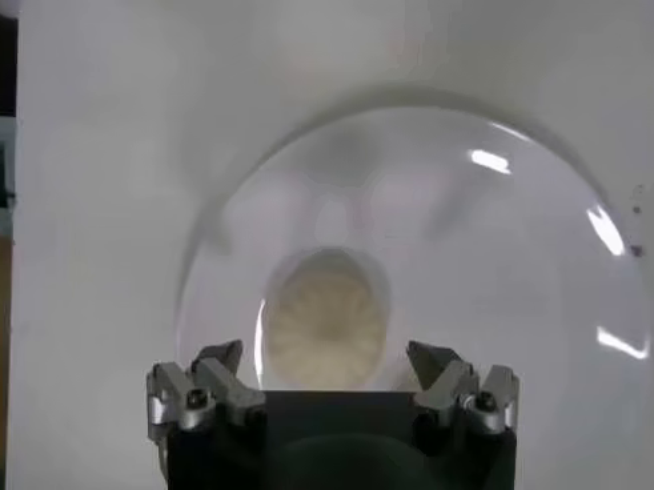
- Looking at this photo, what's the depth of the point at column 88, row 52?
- Roughly 290 mm.
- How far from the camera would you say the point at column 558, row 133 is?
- Roughly 314 mm.
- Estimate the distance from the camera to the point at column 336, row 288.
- Roughly 300 mm.
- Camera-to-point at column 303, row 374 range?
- Roughly 298 mm.
